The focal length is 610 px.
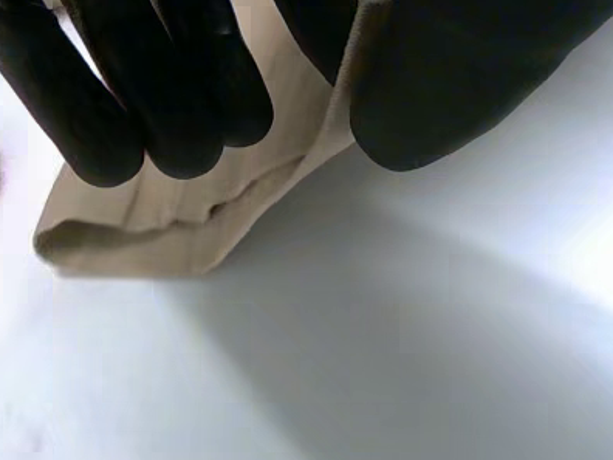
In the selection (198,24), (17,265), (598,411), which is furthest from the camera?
(17,265)

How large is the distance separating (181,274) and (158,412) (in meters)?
0.049

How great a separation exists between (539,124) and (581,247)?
0.042 meters

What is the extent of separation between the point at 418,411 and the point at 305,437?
0.034m

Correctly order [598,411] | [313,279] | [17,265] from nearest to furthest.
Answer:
[598,411] < [313,279] < [17,265]

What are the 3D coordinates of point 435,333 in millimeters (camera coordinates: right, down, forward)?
(37, 30, 184)

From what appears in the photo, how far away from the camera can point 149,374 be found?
0.213 meters

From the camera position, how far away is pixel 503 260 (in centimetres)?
18.5

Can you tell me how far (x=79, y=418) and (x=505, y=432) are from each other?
14.2 cm

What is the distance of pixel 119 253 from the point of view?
24.1cm

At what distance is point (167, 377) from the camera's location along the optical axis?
0.210m

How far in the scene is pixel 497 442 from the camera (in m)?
0.168

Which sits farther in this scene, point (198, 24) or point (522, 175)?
point (522, 175)

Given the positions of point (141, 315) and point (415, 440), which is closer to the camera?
point (415, 440)

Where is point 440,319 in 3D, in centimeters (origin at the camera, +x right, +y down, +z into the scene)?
(3.9, 2.6, 18.5)

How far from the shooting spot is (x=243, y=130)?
0.419 feet

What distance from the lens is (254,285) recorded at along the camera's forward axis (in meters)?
0.212

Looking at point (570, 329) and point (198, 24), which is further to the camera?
point (570, 329)

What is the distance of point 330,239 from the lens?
20.8 cm

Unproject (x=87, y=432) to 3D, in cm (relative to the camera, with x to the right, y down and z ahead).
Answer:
(-7.7, 7.1, 21.2)

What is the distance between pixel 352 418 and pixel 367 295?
3.7cm

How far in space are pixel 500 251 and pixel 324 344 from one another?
60 millimetres

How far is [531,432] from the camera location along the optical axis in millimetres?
166
